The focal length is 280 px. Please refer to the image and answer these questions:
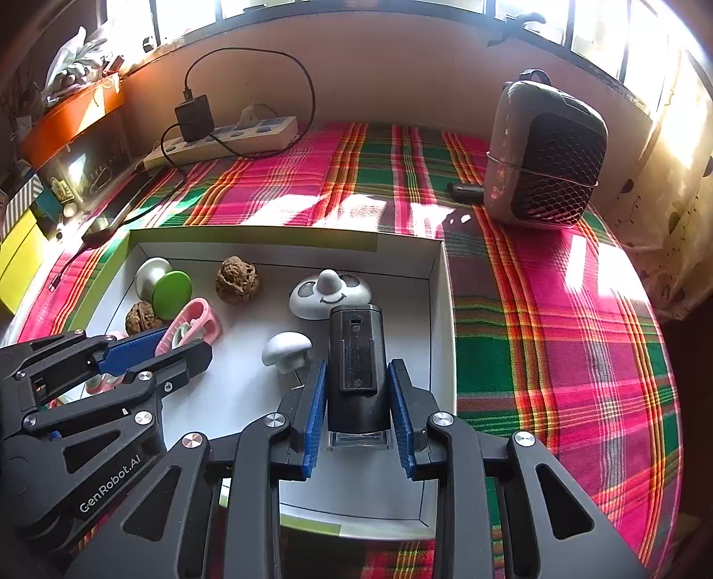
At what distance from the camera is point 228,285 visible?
14.4cm

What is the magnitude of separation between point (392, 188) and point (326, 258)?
122 millimetres

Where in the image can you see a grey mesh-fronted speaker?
(544,156)

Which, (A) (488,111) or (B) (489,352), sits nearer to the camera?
(B) (489,352)

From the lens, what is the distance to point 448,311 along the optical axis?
123 mm

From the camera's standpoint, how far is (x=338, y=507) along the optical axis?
99mm

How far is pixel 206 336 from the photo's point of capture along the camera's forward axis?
140mm

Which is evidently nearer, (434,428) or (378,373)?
(434,428)

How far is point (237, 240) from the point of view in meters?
0.166

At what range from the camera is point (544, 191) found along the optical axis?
0.170 meters

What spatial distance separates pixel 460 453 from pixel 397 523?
6.8 cm

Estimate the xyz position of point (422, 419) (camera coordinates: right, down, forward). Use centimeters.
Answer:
(2.1, 3.8, 7.8)

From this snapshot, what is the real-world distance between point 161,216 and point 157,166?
17.1 centimetres

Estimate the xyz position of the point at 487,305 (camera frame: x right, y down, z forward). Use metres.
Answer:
(0.087, 0.005, 0.165)

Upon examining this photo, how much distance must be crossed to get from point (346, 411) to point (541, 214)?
0.719 feet

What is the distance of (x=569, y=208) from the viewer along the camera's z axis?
17.9 centimetres

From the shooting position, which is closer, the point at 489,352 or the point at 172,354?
the point at 172,354

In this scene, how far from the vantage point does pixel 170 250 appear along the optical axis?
0.591 feet
